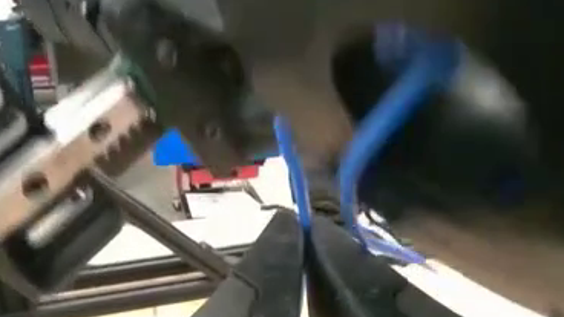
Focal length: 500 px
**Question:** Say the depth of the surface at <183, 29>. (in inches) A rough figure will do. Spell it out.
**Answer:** four inches

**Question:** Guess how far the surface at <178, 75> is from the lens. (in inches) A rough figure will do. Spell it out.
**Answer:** five inches

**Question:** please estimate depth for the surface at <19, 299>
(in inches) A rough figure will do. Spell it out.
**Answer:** nineteen inches

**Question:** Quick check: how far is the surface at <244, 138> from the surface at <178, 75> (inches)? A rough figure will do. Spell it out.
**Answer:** one inch

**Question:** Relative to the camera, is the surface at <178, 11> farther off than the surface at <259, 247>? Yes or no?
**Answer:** yes

